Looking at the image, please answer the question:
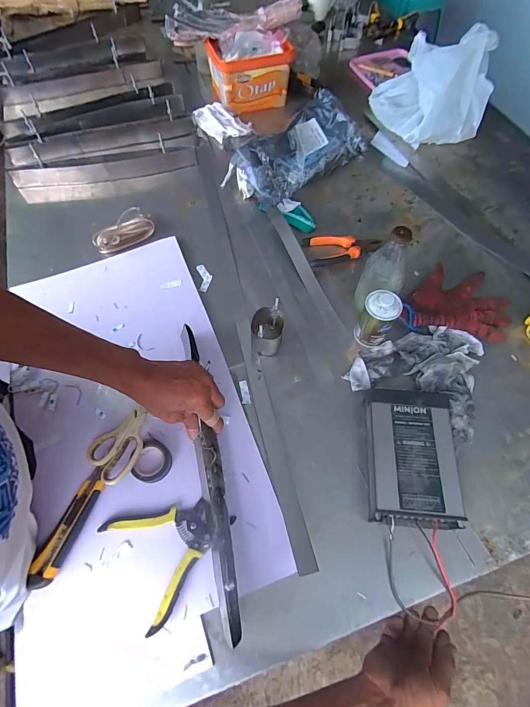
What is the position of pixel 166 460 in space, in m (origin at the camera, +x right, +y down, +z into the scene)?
(-0.140, 0.153, 0.519)

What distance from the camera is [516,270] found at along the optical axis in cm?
68.3

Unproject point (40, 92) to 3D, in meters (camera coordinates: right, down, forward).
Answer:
(-0.602, -0.699, 0.972)

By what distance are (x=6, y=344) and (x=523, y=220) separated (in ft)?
3.006

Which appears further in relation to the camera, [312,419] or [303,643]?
[312,419]

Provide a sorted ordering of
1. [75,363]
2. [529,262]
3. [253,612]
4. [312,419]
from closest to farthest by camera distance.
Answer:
[75,363]
[253,612]
[312,419]
[529,262]

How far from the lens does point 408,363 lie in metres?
0.587

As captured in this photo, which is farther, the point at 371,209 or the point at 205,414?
the point at 371,209

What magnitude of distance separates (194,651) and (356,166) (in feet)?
3.025

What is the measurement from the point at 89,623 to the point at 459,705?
112.0cm

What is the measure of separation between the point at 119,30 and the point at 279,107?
0.701m

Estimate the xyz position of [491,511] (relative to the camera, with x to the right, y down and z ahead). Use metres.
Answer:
(0.310, 0.217, 0.498)

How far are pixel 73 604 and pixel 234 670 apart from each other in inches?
8.28

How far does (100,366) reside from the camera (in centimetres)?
41.4

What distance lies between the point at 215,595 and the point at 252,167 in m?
0.752

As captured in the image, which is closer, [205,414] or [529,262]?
[205,414]

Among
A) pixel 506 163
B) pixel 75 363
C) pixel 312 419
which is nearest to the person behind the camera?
pixel 75 363

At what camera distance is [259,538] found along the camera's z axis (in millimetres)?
476

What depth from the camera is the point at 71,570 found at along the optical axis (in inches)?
18.17

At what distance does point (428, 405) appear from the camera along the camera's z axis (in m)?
0.515

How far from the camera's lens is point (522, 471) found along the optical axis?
0.524 metres

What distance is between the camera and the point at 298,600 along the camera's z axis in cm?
45.4

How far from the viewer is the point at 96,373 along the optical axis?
414 millimetres
